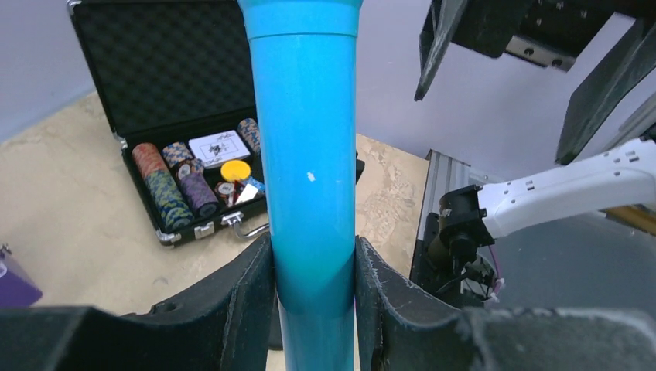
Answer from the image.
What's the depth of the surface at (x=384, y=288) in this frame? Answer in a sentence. Relative to the camera, the surface at (x=384, y=288) sits at a depth of 3.4 inches.
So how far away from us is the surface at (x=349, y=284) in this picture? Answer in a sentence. The depth of the surface at (x=349, y=284) is 5.1 inches.
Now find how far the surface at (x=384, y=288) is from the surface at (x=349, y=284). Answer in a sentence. The estimated distance from the surface at (x=384, y=288) to the surface at (x=349, y=284) is 1.7 inches.
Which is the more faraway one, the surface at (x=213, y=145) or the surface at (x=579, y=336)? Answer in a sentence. As for the surface at (x=213, y=145) and the surface at (x=579, y=336), the farther away is the surface at (x=213, y=145).
